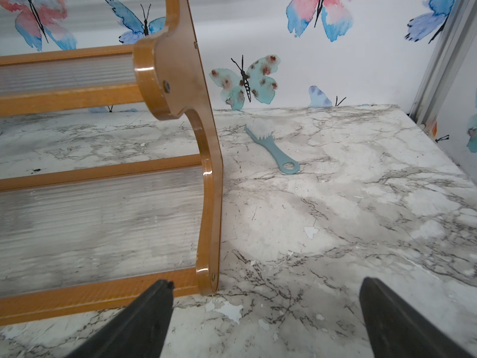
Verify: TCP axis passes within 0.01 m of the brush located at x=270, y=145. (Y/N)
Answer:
N
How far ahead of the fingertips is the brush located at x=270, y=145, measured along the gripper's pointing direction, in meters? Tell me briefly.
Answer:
0.27 m along the approach axis.
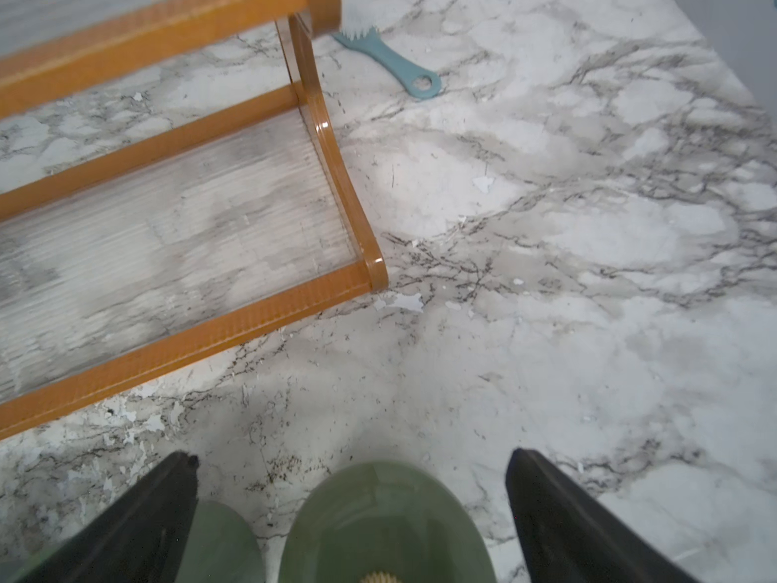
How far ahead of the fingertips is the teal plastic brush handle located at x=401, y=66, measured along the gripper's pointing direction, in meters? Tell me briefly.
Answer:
0.29 m along the approach axis.
